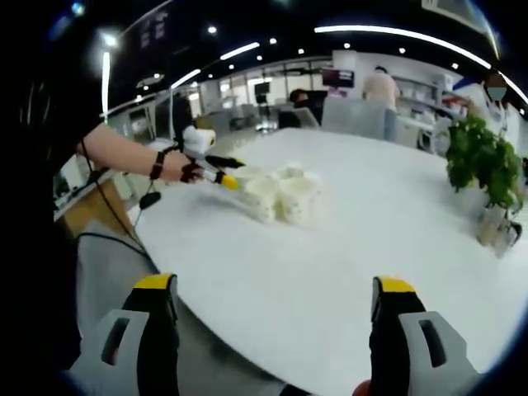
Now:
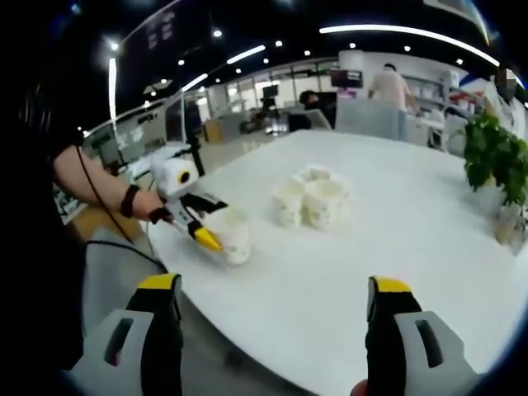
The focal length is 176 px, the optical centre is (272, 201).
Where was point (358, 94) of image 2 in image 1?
[349, 94]
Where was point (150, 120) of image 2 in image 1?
[141, 115]
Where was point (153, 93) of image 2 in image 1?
[146, 87]
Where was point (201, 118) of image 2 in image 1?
[192, 113]
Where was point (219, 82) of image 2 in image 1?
[211, 78]
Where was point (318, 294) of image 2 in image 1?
[285, 284]
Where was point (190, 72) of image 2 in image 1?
[183, 67]
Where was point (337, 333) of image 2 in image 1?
[302, 322]
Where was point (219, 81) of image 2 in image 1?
[212, 76]
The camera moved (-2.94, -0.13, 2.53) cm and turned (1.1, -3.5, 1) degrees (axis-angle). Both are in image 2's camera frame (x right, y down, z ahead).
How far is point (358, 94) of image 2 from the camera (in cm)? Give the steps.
Same point in image 1: (349, 94)
Lens distortion: too large to triangulate
Depth ≈ 242.7 cm
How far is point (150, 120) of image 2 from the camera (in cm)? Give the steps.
Same point in image 1: (141, 115)
Lens distortion: too large to triangulate
Depth ≈ 419.2 cm
